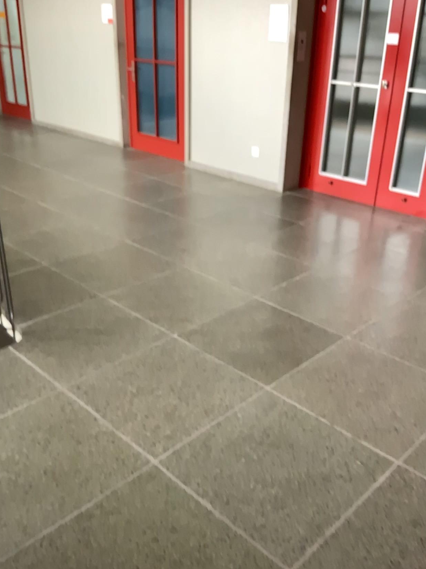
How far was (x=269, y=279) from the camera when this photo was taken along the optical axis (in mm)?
3714

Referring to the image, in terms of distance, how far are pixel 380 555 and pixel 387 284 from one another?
7.14ft

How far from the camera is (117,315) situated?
3.22 metres

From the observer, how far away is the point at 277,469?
2.15 m

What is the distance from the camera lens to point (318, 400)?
100 inches

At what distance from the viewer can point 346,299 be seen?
3468mm

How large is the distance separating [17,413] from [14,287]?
127 centimetres

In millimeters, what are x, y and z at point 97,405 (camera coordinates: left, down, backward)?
(517, 540, -2494)

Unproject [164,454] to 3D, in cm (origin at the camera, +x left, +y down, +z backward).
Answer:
(19, 68, -222)

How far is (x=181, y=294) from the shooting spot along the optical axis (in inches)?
137

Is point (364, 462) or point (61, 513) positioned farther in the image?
point (364, 462)

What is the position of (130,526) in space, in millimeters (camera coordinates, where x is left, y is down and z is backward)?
(279, 820, -1896)

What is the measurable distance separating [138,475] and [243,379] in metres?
0.76

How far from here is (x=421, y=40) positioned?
4706mm

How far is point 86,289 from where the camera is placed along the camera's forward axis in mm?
3502

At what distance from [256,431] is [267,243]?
7.24ft

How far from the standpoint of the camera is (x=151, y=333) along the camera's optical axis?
3051mm

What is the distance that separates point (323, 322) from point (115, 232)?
6.52 feet

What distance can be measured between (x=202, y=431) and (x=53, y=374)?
83 cm
